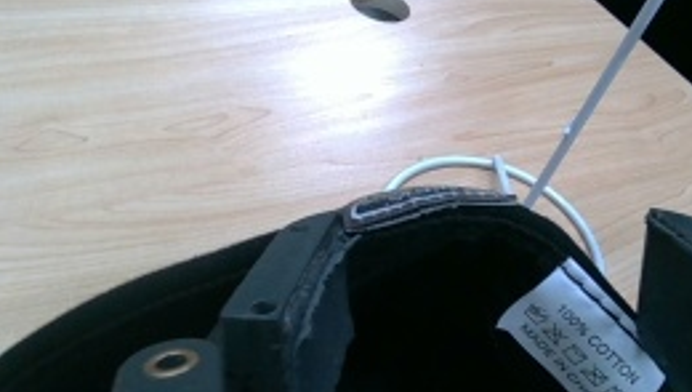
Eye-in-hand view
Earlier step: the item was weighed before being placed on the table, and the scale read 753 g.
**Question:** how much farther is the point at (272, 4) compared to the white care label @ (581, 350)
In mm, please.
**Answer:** 328 mm

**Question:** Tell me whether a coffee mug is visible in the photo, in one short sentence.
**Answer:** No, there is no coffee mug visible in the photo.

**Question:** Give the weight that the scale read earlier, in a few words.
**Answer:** 753 g

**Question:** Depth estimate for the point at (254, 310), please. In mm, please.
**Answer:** 72 mm

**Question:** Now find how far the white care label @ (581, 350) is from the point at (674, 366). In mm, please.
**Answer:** 22 mm

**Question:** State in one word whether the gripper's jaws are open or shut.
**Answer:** Open

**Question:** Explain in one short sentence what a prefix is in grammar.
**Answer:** A prefix is a group of letters added to the start of a word to change its meaning.

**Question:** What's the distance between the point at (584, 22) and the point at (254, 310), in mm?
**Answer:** 542 mm

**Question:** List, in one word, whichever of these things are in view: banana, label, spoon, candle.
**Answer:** Label

